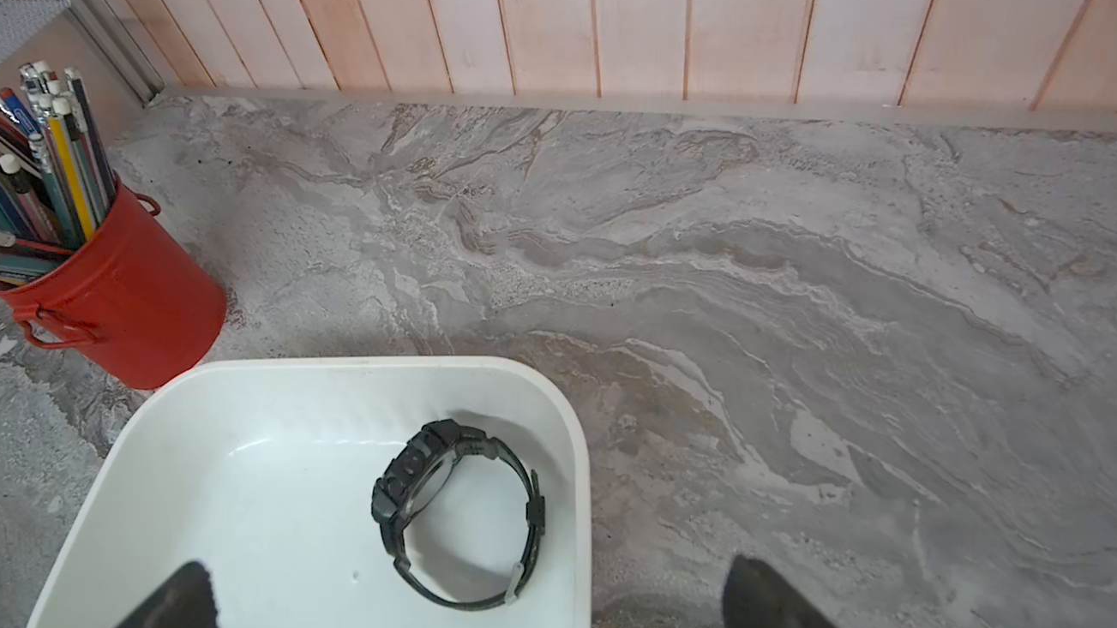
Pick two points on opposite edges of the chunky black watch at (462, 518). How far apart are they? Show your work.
Real span ≈ 8.0 cm
Edges: (392, 460), (531, 576)
Span in the image = √((531 - 392)² + (576 - 460)²) = 181 px
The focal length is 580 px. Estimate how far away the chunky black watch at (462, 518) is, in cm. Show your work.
Depth = focal length × real span / span in the image = 580 × 8.0 / 181 = 25.6 cm
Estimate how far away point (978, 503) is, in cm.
24.7
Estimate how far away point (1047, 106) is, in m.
0.35
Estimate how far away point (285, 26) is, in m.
0.57
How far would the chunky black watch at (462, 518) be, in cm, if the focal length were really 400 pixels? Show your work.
Depth = focal length × real span / span in the image = 400 × 8.0 / 181 = 17.7 cm
